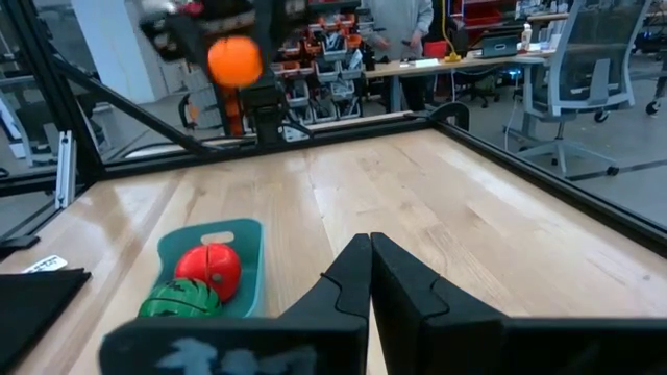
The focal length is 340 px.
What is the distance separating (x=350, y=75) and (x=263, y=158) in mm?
1534

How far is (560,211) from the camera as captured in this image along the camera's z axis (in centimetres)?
39.9

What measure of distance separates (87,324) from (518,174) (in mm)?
558

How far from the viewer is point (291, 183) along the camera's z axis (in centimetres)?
56.6

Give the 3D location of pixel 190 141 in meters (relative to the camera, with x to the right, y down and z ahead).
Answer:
(-0.295, -0.097, 0.684)

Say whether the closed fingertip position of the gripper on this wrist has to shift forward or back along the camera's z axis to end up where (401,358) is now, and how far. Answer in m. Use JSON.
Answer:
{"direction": "back", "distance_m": 0.040}

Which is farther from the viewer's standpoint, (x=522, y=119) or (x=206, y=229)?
(x=522, y=119)

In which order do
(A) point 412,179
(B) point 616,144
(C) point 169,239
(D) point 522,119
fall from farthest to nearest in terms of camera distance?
(D) point 522,119, (B) point 616,144, (A) point 412,179, (C) point 169,239

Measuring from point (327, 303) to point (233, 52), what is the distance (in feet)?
1.075

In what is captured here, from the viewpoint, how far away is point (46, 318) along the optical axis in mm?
314

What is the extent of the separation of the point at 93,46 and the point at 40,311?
16.624 feet

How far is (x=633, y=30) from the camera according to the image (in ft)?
6.185

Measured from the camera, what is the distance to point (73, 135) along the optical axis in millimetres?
619

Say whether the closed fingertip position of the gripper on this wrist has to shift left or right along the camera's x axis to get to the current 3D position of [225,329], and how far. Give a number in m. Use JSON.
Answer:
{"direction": "left", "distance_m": 0.022}

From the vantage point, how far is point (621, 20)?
187.4 cm

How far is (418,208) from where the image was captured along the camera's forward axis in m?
0.445

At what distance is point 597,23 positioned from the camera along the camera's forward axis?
188.6 cm

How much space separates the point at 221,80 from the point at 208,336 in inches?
13.68

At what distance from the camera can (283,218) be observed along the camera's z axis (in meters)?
0.461

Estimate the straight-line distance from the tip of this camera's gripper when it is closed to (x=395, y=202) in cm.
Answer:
36.4

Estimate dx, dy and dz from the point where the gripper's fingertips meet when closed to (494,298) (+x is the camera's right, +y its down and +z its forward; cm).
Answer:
(12.8, 7.7, 18.2)

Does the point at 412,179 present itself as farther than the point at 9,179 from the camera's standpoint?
No

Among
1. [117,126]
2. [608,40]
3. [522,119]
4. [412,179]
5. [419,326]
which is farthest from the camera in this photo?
[117,126]

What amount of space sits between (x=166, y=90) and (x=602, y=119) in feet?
16.464

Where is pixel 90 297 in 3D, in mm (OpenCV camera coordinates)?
(-258, 114, 351)

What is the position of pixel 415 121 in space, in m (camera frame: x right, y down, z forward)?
(0.179, -0.150, 0.748)
